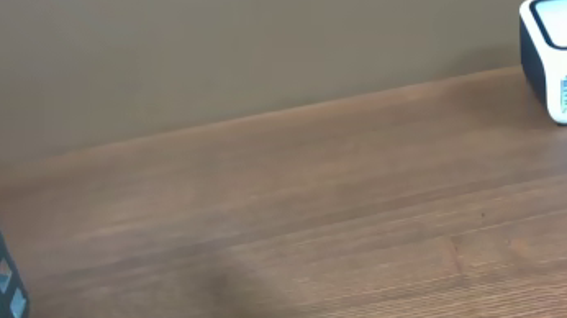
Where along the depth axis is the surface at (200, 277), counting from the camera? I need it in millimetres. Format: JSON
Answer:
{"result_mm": 398}
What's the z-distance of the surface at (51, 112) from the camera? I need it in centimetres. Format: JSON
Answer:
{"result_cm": 65.2}
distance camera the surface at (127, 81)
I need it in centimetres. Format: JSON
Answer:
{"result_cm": 63.1}
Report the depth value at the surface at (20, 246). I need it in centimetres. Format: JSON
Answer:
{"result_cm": 49.7}
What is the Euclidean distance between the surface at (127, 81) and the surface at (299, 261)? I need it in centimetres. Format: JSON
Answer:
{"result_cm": 35.1}
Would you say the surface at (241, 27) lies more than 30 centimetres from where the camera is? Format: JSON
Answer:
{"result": true}
